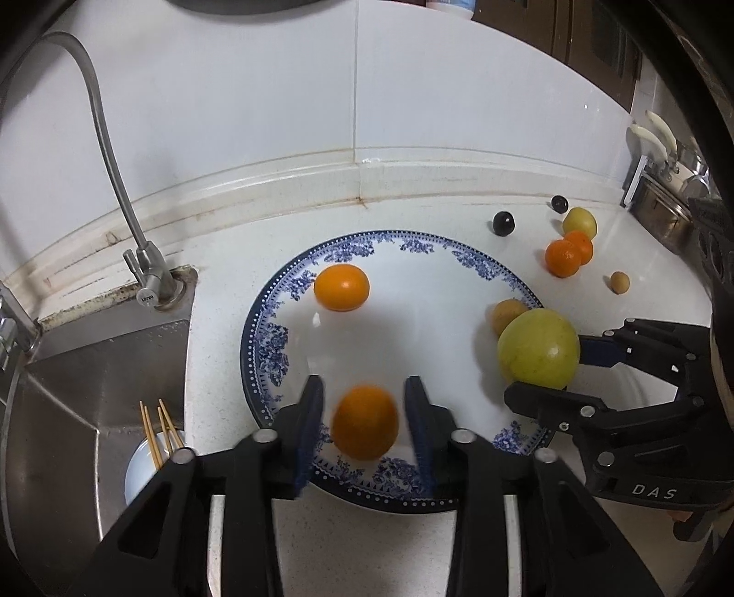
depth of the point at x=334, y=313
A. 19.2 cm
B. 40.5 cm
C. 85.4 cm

A

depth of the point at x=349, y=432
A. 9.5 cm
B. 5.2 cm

A

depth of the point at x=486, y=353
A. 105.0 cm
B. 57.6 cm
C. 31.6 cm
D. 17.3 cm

D

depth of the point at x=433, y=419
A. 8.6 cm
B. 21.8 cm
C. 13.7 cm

A

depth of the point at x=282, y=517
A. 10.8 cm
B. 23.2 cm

A

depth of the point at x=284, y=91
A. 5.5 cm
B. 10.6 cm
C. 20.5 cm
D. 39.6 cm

C

